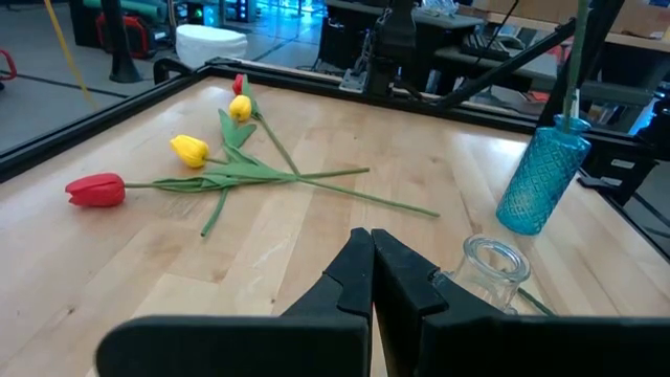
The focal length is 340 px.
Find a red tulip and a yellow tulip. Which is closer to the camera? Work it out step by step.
Red tulip: at (96, 190), depth ~ 31.2 cm
Yellow tulip: at (192, 148), depth ~ 39.7 cm
Comparison: 31.2 < 39.7
Answer: red tulip
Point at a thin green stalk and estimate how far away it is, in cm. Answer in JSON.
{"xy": [224, 192], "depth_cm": 37.8}
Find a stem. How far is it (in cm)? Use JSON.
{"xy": [338, 189], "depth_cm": 41.7}
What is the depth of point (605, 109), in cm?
254.7
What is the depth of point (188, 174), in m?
0.40
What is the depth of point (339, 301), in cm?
6.4
